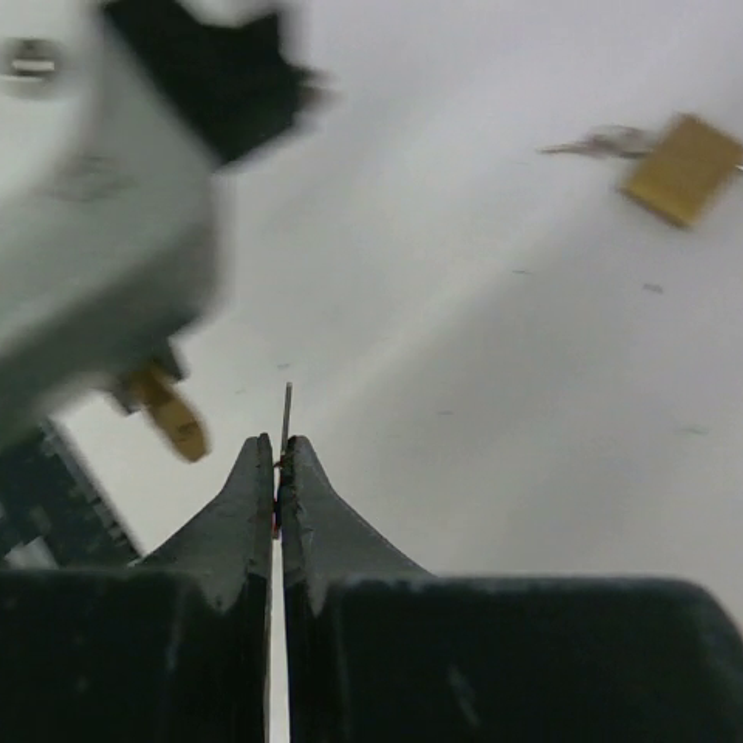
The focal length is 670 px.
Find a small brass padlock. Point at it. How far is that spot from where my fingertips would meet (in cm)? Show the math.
Where the fingertips would meet: pixel (278, 449), depth ≈ 15.0 cm
Small brass padlock: pixel (674, 184), depth ≈ 41.8 cm
Ahead = object depth − fingertip depth = 41.8 − 15.0 = 26.8 cm
Right of the fingertips ≈ 24.6 cm
Down from the fingertips ≈ -13.6 cm
Distance = √(ahead² + right² + down²) = √(26.8² + 24.6² + (-13.6)²) = 38.8 cm
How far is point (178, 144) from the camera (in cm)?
6.5
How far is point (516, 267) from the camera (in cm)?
43.8
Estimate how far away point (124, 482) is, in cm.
44.7
